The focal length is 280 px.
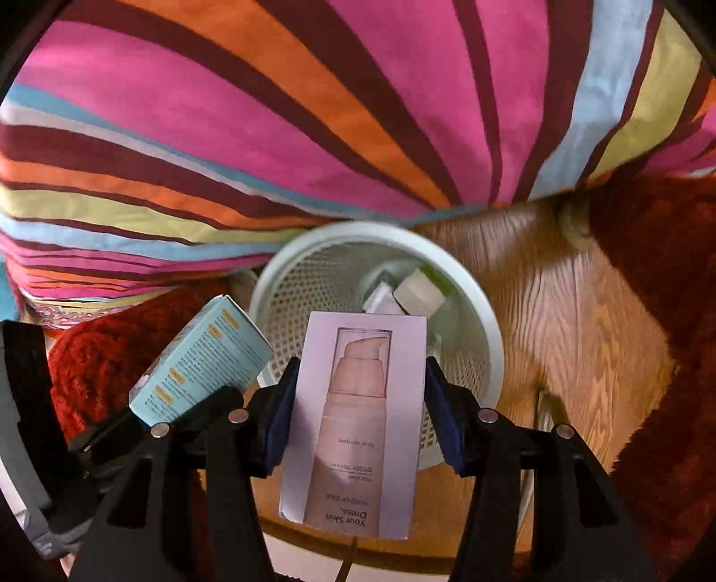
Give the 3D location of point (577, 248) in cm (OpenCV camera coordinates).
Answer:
(31.8, -6.8, 31.4)

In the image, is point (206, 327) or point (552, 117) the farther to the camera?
point (206, 327)

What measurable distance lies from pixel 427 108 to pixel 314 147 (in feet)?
0.143

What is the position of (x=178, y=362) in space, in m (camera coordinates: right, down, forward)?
(-0.093, 0.034, 0.112)

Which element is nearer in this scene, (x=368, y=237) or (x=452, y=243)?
(x=368, y=237)

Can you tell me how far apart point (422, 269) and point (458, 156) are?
0.227 m

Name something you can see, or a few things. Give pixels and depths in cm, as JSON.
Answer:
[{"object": "wooden floor", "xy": [581, 331], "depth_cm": 33.3}, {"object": "basket", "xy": [483, 323], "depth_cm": 18.4}, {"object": "pump bottle", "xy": [362, 425], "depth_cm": 8.4}]

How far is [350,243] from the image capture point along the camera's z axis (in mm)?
239

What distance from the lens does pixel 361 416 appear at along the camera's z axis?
0.281 feet

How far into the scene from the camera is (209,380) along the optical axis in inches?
4.86

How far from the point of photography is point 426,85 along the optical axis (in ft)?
0.206

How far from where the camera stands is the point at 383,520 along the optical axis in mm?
67

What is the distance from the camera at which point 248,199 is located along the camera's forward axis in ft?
0.400

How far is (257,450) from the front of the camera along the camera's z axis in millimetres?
64

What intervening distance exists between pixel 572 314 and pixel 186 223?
1.574 ft

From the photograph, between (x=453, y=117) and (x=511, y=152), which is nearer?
(x=453, y=117)

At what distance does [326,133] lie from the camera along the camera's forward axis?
8.4cm

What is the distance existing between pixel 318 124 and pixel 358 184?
0.054 metres
